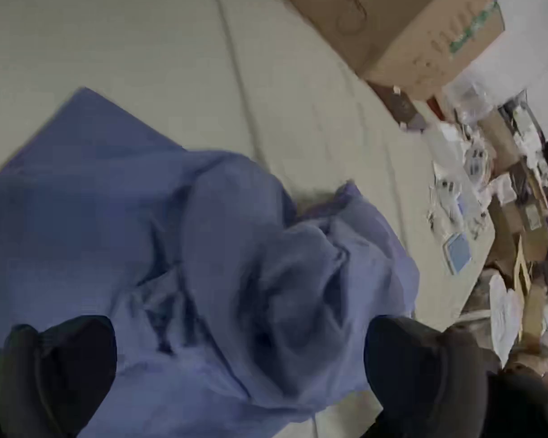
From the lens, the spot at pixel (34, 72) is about 192 millimeters away.
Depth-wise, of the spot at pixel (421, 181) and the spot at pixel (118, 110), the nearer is the spot at pixel (118, 110).
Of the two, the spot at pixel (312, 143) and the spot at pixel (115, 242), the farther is the spot at pixel (312, 143).
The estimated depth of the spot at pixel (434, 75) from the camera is 689 millimeters.
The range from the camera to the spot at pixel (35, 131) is 180 millimeters.
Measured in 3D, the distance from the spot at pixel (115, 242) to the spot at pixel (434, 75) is 1003 millimeters.
